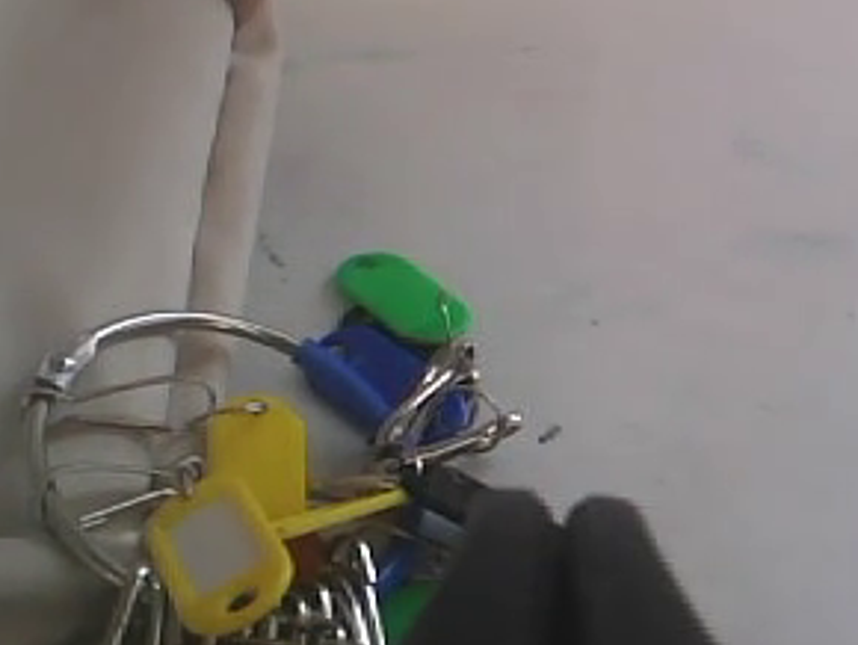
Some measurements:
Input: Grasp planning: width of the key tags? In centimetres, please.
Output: 2.1cm
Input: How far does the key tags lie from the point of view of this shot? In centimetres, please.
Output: 27.7cm
